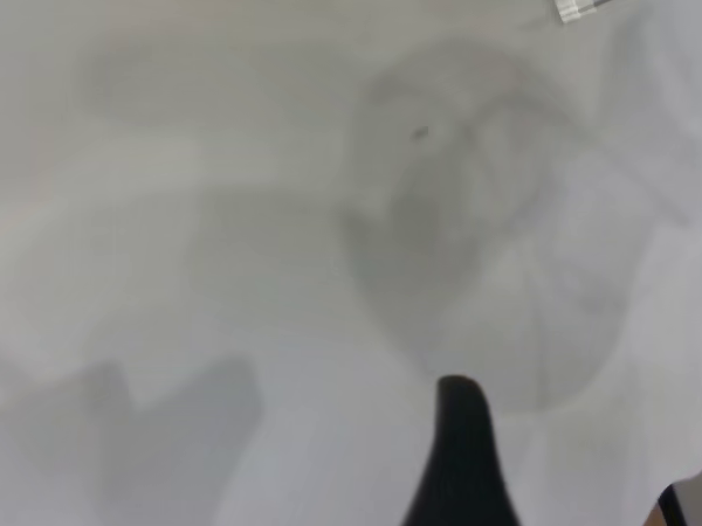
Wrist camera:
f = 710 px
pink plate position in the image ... not in view
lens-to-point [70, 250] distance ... 19 centimetres
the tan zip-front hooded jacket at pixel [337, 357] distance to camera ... not in frame
